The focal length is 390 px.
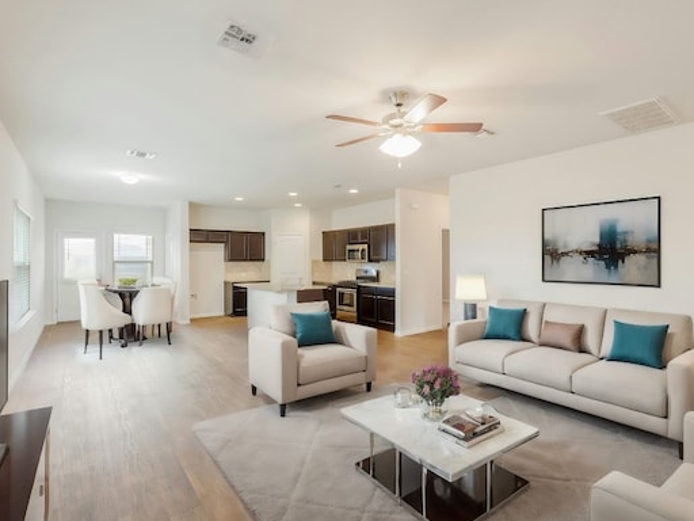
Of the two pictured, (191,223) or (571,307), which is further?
(191,223)

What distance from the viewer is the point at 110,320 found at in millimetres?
5795

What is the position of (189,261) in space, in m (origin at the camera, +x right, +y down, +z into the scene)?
(-3.43, 0.01, 8.61)

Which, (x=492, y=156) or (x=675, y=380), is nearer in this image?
(x=675, y=380)

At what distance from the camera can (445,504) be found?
2.18 m

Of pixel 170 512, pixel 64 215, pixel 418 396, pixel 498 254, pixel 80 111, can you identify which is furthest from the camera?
pixel 64 215

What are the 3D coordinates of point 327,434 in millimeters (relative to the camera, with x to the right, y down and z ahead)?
(-148, 1339, 3042)

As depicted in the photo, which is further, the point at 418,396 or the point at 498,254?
the point at 498,254

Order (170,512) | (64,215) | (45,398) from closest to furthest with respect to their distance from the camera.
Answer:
(170,512) < (45,398) < (64,215)

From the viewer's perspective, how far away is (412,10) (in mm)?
1879

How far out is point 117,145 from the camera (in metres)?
4.16

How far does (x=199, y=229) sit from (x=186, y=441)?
649 centimetres

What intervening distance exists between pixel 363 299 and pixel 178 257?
3907 mm

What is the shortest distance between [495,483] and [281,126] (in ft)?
10.4

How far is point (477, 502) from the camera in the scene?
86.0 inches

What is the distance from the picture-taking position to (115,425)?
329cm

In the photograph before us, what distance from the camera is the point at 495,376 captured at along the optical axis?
12.4 feet

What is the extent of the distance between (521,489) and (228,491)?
172cm

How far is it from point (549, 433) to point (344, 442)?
159 centimetres

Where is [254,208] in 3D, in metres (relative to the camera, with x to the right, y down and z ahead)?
(-2.20, -1.25, 9.36)

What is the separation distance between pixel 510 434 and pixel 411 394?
0.69 meters

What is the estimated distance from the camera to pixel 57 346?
6056mm

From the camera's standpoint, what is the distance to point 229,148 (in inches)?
166
